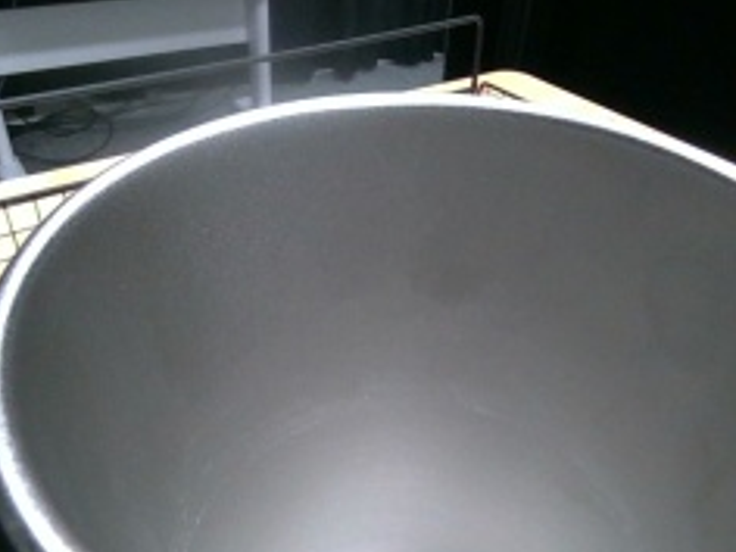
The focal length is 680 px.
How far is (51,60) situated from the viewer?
1653 millimetres

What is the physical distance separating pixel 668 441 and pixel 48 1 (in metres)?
2.09

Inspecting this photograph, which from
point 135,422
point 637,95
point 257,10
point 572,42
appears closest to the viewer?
point 135,422

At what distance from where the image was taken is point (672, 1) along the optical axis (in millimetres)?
1266

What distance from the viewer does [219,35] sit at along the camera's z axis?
6.122 ft

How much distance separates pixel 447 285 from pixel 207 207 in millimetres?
43

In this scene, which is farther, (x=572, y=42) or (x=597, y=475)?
(x=572, y=42)

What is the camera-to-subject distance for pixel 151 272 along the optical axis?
8.6cm

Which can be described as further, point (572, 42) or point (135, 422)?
point (572, 42)

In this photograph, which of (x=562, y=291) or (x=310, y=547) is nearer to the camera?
(x=562, y=291)

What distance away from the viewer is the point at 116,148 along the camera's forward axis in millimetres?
1855

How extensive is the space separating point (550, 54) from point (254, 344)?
1612 millimetres

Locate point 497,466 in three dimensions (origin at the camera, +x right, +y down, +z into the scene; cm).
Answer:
(2.4, 3.6, 12.6)

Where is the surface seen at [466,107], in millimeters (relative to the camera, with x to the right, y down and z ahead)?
(14, -24, 99)

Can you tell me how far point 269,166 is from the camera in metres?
0.10

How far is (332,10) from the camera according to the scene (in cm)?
239.3

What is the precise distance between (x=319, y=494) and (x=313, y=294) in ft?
0.14

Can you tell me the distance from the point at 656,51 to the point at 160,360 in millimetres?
1427

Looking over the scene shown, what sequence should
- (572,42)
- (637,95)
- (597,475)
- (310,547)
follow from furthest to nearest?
(572,42) → (637,95) → (310,547) → (597,475)

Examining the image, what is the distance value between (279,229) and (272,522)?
0.184 feet

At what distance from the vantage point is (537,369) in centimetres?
11.4

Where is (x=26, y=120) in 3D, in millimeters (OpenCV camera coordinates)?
(-987, -450, 1942)

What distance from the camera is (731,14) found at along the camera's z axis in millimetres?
1171
